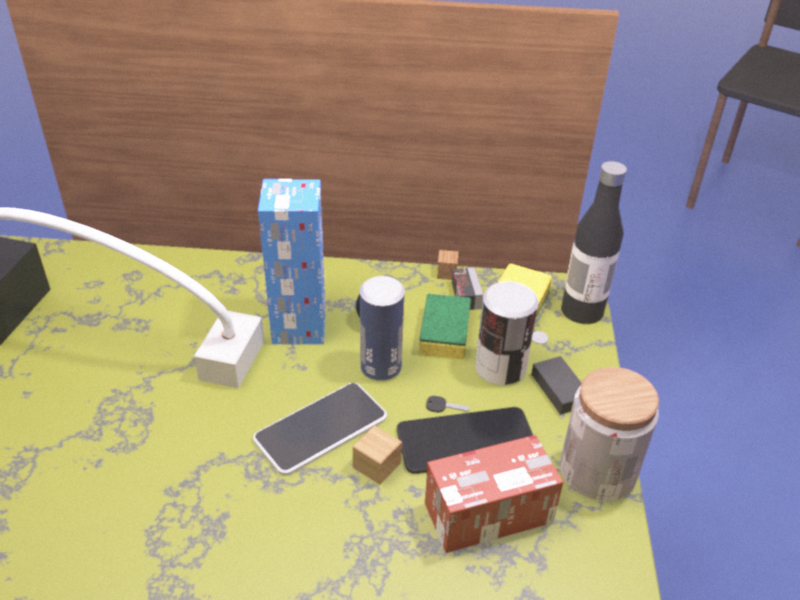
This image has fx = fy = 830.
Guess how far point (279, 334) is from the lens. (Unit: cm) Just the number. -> 108.6
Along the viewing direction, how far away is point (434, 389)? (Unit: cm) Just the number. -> 104.5
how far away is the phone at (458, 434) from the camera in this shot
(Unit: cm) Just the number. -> 97.9
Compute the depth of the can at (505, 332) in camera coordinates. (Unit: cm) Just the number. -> 99.0
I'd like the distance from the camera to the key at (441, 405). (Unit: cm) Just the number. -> 102.0
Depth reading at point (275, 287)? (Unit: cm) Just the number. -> 103.5
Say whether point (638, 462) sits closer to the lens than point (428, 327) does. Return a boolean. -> true
